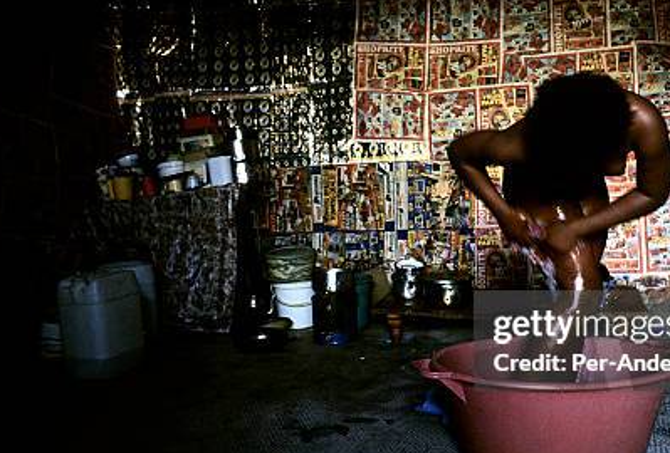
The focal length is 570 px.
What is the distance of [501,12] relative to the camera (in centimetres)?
469

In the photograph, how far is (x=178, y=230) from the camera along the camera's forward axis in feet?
14.9

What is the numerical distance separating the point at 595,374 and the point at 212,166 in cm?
347

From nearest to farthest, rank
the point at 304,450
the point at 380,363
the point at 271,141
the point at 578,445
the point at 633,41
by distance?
the point at 578,445, the point at 304,450, the point at 380,363, the point at 633,41, the point at 271,141

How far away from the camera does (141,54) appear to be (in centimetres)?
545

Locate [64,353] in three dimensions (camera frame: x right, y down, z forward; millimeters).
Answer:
(-1607, 757, 3559)

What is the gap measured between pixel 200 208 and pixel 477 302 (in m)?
2.35

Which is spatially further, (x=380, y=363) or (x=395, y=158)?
(x=395, y=158)

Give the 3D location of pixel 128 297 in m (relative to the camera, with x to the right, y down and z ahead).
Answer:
(-1.27, 0.44, 3.66)

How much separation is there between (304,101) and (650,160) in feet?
11.7

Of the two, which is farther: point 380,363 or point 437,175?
point 437,175

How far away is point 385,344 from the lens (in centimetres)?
402

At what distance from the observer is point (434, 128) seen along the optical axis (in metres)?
4.81

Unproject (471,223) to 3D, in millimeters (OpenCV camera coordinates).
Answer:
(1161, -22, 4800)

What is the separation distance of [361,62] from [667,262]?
2.98 m

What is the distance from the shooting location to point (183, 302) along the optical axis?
453 centimetres

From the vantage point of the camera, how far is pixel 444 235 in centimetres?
487

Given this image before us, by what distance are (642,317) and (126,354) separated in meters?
3.51

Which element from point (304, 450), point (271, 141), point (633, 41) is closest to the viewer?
point (304, 450)

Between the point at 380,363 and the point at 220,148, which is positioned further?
the point at 220,148

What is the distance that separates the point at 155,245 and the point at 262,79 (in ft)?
5.76

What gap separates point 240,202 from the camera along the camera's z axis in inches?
178

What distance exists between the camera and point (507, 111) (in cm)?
465
